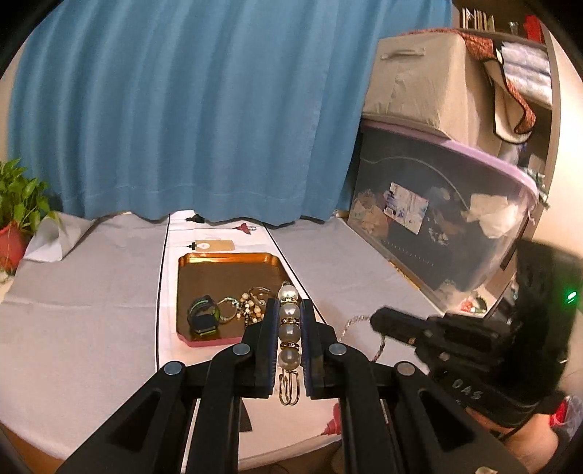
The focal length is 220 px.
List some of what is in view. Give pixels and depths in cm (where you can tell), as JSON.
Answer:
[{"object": "grey cloth", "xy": [80, 321]}, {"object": "white runner", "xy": [171, 277], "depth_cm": 45.8}, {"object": "copper tray", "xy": [226, 260], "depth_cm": 56.0}, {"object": "blue curtain", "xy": [190, 109], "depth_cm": 52.0}, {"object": "clear storage bin", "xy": [437, 218]}, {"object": "dark watch", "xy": [204, 317]}]

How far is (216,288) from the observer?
46.6 centimetres

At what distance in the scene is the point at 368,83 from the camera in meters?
0.576

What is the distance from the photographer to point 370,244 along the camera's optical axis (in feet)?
2.630

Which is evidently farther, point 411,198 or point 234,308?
point 411,198

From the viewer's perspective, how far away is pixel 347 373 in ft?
0.212

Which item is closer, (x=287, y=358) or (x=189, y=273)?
(x=287, y=358)

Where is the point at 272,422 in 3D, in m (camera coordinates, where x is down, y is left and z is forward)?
(0.248, 0.024, 0.246)

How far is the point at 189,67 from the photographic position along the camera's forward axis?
17.29 inches

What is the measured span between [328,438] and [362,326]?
255 mm

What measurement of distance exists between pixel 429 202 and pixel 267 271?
49.2cm

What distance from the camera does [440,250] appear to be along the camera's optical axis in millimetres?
530

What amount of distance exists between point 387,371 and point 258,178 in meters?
0.663

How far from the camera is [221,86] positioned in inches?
18.68

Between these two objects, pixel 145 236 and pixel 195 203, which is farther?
pixel 195 203

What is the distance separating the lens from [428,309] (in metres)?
0.522

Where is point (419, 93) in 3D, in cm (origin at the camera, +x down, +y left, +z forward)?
(-41.2, -34.8, 41.7)

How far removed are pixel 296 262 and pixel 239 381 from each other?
21.71 inches
